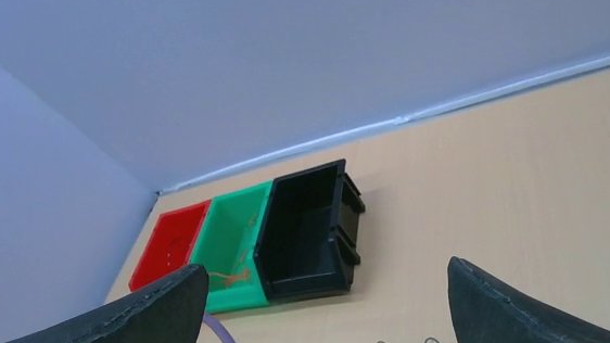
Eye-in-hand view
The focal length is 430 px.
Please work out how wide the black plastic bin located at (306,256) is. 0.130 m
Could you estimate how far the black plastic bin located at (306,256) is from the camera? 0.618 m
